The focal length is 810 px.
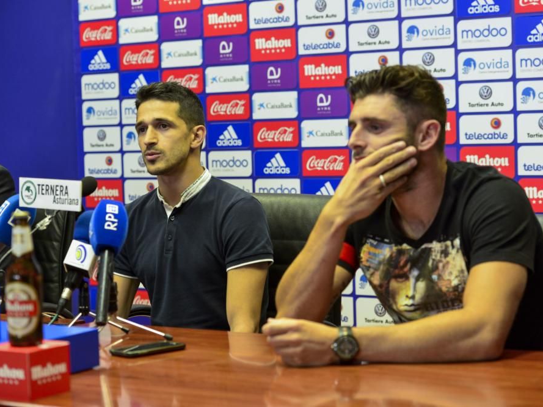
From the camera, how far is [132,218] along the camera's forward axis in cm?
278

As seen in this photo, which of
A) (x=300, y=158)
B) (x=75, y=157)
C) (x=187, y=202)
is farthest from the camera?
(x=75, y=157)

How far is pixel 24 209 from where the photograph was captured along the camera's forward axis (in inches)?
80.4

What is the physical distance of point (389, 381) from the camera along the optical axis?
1482 millimetres

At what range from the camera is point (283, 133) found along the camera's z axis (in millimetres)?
4411

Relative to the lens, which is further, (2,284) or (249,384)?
(2,284)

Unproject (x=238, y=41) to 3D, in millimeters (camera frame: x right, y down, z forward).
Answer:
(-184, -902, 4498)

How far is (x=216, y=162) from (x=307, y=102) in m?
0.64

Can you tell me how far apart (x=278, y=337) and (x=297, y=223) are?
3.36 feet

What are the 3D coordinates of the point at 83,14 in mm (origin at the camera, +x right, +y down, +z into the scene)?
(-1148, -1155, 4915)

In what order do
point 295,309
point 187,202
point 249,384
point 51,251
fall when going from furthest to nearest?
point 51,251
point 187,202
point 295,309
point 249,384

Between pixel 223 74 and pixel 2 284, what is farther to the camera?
pixel 223 74

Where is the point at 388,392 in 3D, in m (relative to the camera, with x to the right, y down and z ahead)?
(0.20, 0.33, 1.41)

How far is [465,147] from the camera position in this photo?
3.99 m

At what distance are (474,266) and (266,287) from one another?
1.01m

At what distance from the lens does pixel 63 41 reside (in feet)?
17.0

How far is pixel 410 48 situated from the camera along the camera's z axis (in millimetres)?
4065

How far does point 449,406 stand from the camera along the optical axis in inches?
51.7

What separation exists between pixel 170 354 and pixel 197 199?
0.95 meters

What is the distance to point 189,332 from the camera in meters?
2.05

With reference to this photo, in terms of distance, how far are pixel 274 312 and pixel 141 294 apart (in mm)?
2268

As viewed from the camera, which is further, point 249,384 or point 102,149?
point 102,149

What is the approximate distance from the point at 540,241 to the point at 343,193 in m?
0.49
